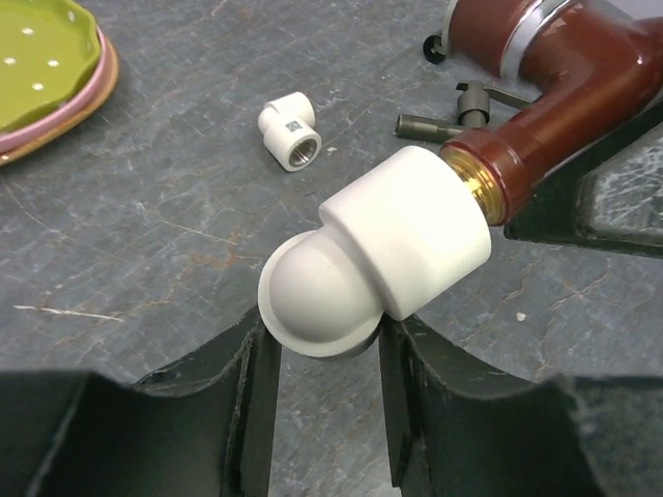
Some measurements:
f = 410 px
Q: Compute the position of the reddish-brown faucet relative to the camera in mm. Axis convention: x right, y down, z forward.
A: 68, -49, 107
Q: Report x, y, z in mm for the white elbow fitting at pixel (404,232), relative to the camera, with axes x right, y down, z forward.
A: 16, -4, 95
